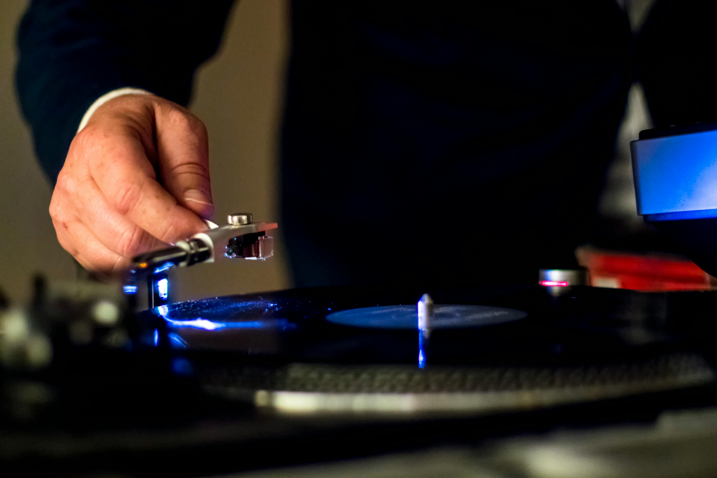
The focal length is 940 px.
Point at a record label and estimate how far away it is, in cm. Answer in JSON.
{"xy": [438, 321], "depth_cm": 45.4}
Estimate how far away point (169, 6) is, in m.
0.676
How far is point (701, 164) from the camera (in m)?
0.450
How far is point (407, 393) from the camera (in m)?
0.336
